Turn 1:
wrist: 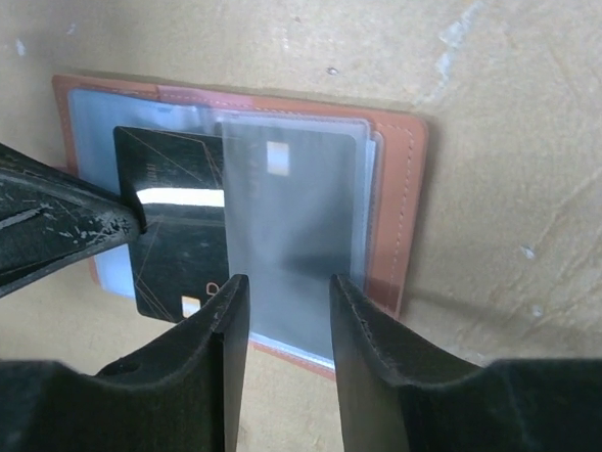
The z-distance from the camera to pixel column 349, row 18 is 5 in.
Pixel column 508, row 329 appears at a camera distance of 5 in.
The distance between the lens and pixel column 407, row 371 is 3 in.
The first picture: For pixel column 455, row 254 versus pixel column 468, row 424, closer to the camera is pixel column 468, row 424.
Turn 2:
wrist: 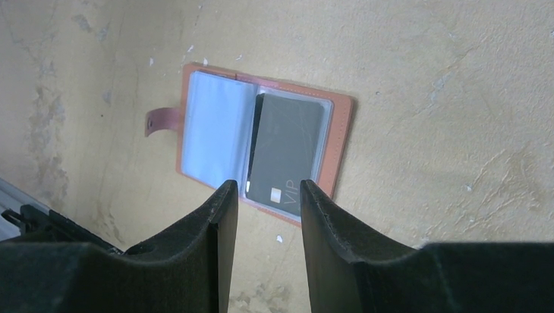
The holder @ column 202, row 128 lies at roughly 11 in from the camera.
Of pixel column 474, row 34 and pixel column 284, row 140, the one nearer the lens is pixel column 474, row 34.
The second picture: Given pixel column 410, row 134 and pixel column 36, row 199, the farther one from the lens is pixel column 36, row 199.
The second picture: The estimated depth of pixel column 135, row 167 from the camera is 14 in.
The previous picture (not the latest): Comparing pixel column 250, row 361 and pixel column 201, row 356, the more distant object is pixel column 250, row 361.
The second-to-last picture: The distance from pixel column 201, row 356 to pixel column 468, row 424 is 2 in.
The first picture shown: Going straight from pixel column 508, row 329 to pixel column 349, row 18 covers 4 in.
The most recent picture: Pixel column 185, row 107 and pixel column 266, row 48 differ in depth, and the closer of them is pixel column 266, row 48.
